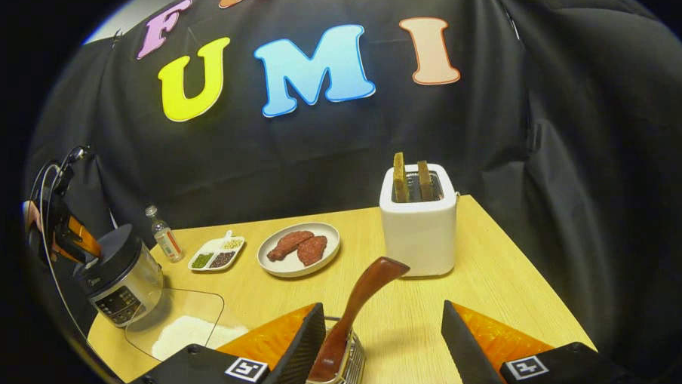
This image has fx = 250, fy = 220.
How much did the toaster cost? I can't tell what it cost from the photo.
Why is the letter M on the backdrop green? It's blue, not green.
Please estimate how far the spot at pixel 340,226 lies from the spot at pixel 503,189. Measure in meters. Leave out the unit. 0.564
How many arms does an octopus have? An octopus has eight arms.
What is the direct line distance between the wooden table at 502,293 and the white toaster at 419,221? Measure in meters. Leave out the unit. 0.188
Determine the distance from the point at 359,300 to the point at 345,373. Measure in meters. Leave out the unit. 0.096
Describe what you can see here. A light wooden table stands in front of a black cloth backdrop with colorful letters on it. On the table are a white toaster with slices sticking out, a plate of meat-like pieces, a small divided dish, a bottle and a rounded kitchen cooker. Black and orange gripper fingers show at the bottom, with a brown wooden handle between them.
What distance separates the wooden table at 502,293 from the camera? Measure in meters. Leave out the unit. 0.277
